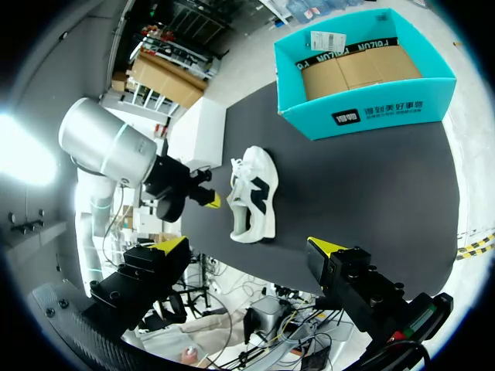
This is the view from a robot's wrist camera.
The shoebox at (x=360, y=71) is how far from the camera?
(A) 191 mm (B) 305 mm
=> B
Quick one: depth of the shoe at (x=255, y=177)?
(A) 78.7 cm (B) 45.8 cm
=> B
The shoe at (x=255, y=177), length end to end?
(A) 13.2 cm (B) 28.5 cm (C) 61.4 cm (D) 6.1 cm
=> B
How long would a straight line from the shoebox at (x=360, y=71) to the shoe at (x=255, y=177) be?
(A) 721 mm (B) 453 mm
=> B
